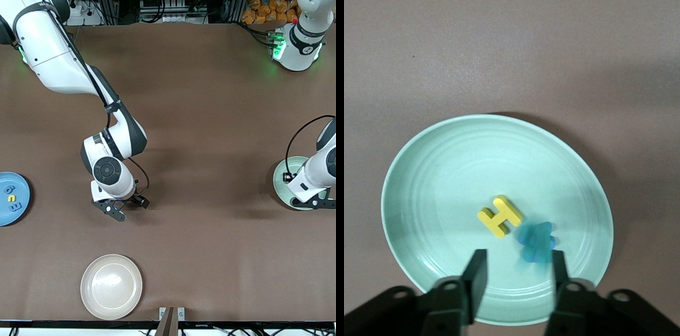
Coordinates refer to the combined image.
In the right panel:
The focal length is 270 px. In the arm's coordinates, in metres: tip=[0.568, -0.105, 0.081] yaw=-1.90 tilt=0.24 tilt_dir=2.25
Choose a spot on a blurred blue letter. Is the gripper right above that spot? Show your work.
Blurred blue letter: at (538, 241)
Going straight down, the gripper lands at: (535, 214)
Offset right in the picture ≈ 0.002 m
Offset up in the picture ≈ -0.024 m
Picture right, in the arm's axes = (cos(yaw), sin(yaw)) = (cos(-1.90), sin(-1.90)) = (-0.323, -0.946)
Picture up, in the arm's axes = (-sin(yaw), cos(yaw)) = (0.946, -0.323)
Move = offset right × picture right + offset up × picture up = 0.002 × (-0.323, -0.946) + (-0.024) × (0.946, -0.323) = (-0.023, 0.006) m
Goal = tip + move = (0.568, -0.105) + (-0.023, 0.006) = (0.545, -0.099) m
Distance to move = √((-0.023)² + 0.006²) = 0.024 m
Lined up (within 0.02 m)? 0.024 ≥ 0.02, so no
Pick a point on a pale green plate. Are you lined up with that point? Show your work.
Pale green plate: at (421, 181)
Going straight down, the gripper lands at: (535, 214)
Offset right in the picture ≈ -0.103 m
Offset up in the picture ≈ 0.029 m
Picture right, in the arm's axes = (cos(yaw), sin(yaw)) = (cos(-1.90), sin(-1.90)) = (-0.323, -0.946)
Picture up, in the arm's axes = (-sin(yaw), cos(yaw)) = (0.946, -0.323)
Move = offset right × picture right + offset up × picture up = -0.103 × (-0.323, -0.946) + 0.029 × (0.946, -0.323) = (0.061, 0.088) m
Goal = tip + move = (0.568, -0.105) + (0.061, 0.088) = (0.629, -0.017) m
Distance to move = √(0.061² + 0.088²) = 0.107 m
Lined up (within 0.02 m)? 0.107 ≥ 0.02, so no
